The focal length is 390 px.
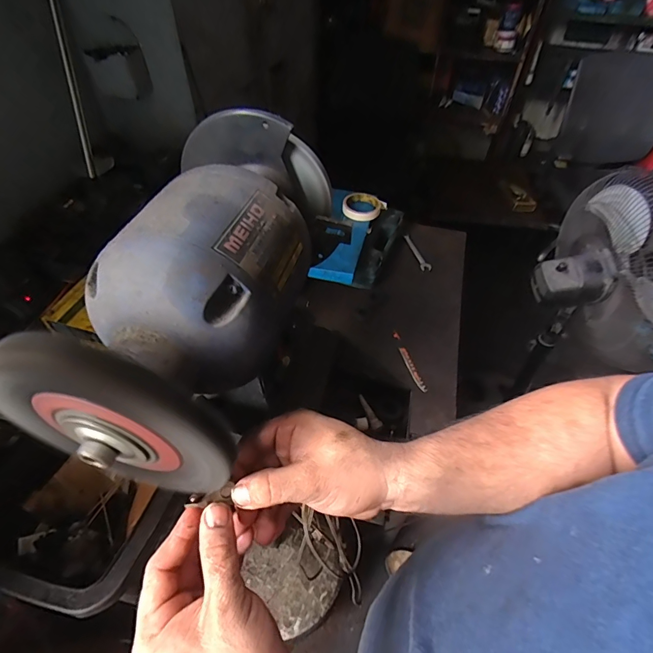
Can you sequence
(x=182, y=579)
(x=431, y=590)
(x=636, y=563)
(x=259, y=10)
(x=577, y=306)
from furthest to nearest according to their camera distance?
(x=259, y=10) > (x=577, y=306) > (x=431, y=590) > (x=182, y=579) > (x=636, y=563)

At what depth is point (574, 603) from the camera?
221mm

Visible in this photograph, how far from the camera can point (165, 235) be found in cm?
24.9

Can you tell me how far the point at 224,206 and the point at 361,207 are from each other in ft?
2.51

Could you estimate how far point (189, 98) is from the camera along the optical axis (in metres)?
1.06

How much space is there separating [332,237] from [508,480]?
0.898 ft

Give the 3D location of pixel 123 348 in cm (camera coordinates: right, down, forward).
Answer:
(-12.5, 1.4, 24.0)

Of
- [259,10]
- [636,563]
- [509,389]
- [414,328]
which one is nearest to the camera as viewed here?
[636,563]

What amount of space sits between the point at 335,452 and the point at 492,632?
0.464 feet

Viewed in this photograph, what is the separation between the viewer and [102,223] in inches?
37.35

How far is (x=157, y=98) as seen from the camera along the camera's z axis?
3.451 ft

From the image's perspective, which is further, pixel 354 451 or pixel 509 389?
pixel 509 389

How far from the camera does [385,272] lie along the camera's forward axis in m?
0.93

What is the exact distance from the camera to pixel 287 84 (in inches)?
66.05

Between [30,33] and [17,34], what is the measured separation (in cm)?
3.0

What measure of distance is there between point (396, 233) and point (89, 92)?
2.933ft

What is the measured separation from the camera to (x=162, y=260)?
23.7cm

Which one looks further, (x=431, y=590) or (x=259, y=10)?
(x=259, y=10)

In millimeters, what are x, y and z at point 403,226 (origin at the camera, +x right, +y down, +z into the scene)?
(207, -271, 1063)

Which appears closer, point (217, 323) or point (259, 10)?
point (217, 323)

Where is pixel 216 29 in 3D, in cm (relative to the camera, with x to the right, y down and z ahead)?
(-30.2, -81.8, 108.0)

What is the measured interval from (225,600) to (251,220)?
241 millimetres

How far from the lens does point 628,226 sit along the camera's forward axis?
927mm
